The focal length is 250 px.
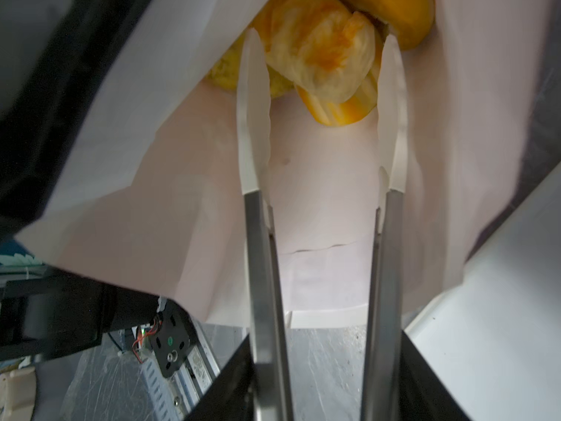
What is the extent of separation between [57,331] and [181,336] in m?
0.120

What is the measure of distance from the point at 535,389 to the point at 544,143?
0.161 m

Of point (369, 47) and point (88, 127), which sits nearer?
point (88, 127)

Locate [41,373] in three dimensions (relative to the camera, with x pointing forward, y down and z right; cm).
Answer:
(62.6, 31.1, -47.9)

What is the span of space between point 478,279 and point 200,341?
327mm

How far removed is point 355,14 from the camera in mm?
154

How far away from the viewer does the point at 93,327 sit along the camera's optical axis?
31.9 cm

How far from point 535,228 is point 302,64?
19.7cm

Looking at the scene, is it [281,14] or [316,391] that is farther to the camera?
[316,391]

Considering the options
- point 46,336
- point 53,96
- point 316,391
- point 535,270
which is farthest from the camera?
point 46,336

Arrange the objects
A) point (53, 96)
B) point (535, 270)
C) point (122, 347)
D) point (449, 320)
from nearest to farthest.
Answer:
point (53, 96) → point (535, 270) → point (449, 320) → point (122, 347)

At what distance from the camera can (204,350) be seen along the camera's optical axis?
1.128 feet

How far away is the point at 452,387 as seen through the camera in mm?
171

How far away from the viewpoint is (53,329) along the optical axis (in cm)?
29.6

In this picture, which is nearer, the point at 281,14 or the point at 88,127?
the point at 88,127

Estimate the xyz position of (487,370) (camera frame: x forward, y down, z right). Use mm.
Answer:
(159, 108, 147)

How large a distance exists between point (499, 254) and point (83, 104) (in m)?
0.236

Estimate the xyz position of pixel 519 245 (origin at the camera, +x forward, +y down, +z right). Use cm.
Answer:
(15.3, 2.4, 17.2)

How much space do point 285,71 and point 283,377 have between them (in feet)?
0.585

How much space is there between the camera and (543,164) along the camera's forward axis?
0.150 meters

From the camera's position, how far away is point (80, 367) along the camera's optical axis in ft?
1.733

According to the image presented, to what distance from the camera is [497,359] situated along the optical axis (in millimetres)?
156

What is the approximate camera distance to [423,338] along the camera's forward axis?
7.35 inches
